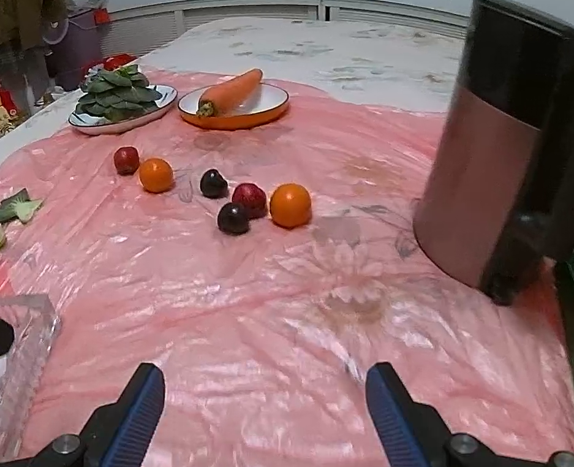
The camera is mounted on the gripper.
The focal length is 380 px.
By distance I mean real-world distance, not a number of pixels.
spatial distance the spot at pixel (x=439, y=436) to the spot at pixel (x=347, y=32) - 51.4 in
the spot at pixel (x=195, y=83) camera range - 25.7 in
the spot at pixel (x=439, y=436) distance to camera - 2.9 in
depth reading for the spot at pixel (x=435, y=59) - 36.7 in
the spot at pixel (x=89, y=396)/the spot at pixel (x=347, y=32) closer to camera - the spot at pixel (x=89, y=396)
the spot at pixel (x=133, y=361) depth value - 8.7 in
straight-line distance the spot at pixel (x=195, y=83) to the spot at pixel (x=462, y=192) - 21.4 in
the spot at pixel (x=462, y=192) range from camera - 11.3 in
